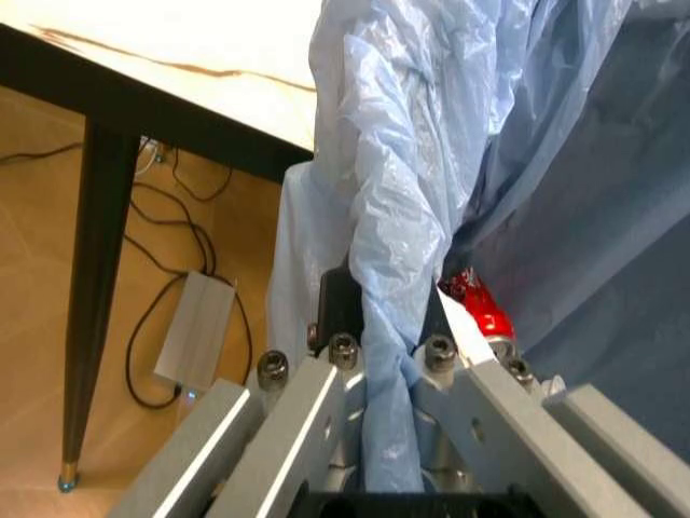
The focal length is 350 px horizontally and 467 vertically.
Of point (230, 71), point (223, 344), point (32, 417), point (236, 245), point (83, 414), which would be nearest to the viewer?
point (230, 71)

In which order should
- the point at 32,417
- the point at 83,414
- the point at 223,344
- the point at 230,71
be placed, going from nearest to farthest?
1. the point at 230,71
2. the point at 83,414
3. the point at 32,417
4. the point at 223,344

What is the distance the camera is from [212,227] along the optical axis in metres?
1.152

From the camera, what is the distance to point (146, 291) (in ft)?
3.125

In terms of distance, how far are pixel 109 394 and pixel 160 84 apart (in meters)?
0.779

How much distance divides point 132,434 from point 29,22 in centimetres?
76.6

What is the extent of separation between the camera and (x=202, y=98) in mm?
244

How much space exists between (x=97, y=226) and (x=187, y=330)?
0.590 metres

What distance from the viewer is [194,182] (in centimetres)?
120.3

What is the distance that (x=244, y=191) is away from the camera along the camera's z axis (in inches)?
50.76

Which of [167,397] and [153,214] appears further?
[153,214]

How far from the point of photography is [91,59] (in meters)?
0.219

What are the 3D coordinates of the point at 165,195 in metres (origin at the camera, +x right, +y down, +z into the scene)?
(-0.575, -0.164, 1.123)

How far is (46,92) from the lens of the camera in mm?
233

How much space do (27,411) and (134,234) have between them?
1.359 feet

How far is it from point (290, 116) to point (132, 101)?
0.363ft

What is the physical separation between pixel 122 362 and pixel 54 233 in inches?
13.15

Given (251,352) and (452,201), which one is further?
(251,352)

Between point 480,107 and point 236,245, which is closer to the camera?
point 480,107

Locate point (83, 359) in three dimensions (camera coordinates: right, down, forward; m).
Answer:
(-0.361, 0.100, 0.480)

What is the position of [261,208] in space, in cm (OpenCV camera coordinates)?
(-30.0, -15.1, 128.4)

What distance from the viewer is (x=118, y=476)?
29.40 inches

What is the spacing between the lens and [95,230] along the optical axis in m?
0.371
